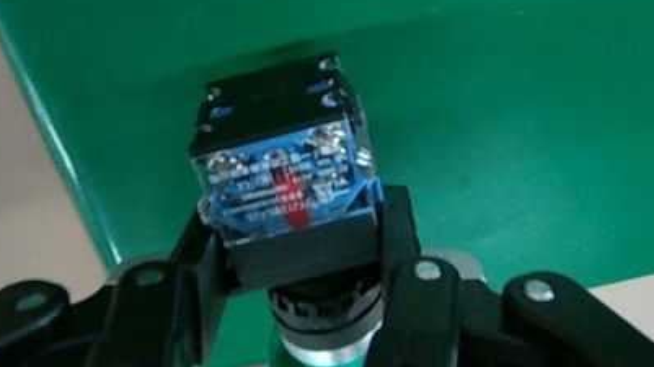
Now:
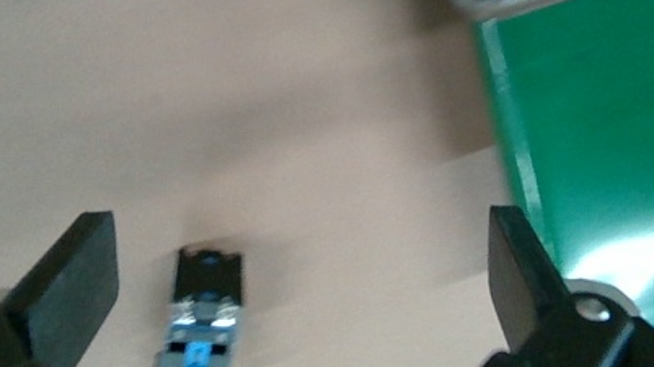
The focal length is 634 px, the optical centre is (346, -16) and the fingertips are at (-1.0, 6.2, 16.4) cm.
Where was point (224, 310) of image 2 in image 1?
out of view
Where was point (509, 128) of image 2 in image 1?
[33, 99]
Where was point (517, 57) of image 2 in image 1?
[21, 23]
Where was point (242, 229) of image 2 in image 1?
out of view
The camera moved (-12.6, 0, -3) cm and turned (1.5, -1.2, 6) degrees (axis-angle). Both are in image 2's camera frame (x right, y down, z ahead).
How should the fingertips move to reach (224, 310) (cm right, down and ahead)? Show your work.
In image 1: out of view, so can't triangulate
Depth by eye ≈ 25.1 cm
Right of the camera = (x - centre x) × depth / focal length = (224 - 346) × 25.1 / 634 = -4.8 cm
Down from the camera = (y - centre y) × depth / focal length = (310 - (-16)) × 25.1 / 634 = 12.9 cm
Offset = (right, down, depth) - fingertips = (-4.8, 12.9, 25.1) - (-1.0, 6.2, 16.4) = (-3.8, 6.7, 8.7) cm
Would the fingertips close on that exact spot? no
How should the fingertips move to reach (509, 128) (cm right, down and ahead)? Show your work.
In image 1: (33, 99)
Lens distortion: small
Without the rotation = (33, 99) rotated by (-1.5, 1.2, -6) degrees = (62, 146)
Parallax in x = 62 - 509 = -447 px
Pixels from centre = 62 - 346 = -284 px
Depth = (focal length × move right - pixels from centre × move ahead) / parallax = (634 × (-12.6) - (-284) × (-3)) / (-447) = (-7988.4 - 852) / (-447) = -8840.4 / (-447) = 19.8 cm
Right of the camera = (x - centre x) × depth / focal length = (509 - 346) × 19.8 / 634 = 5.1 cm
Down from the camera = (y - centre y) × depth / focal length = (128 - (-16)) × 19.8 / 634 = 4.5 cm
Offset = (right, down, depth) - fingertips = (5.1, 4.5, 19.8) - (-1.0, 6.2, 16.4) = (6.1, -1.7, 3.4) cm
Would the fingertips close on that exact spot? no
